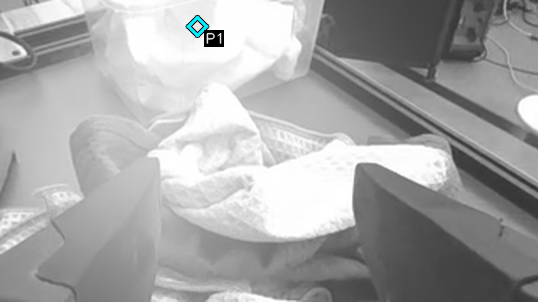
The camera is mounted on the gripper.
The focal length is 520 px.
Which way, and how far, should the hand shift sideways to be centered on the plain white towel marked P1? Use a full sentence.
The left/right gap between the gripper fingers and the plain white towel marked P1 measures 1.0 inches left.
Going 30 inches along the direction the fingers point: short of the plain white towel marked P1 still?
No.
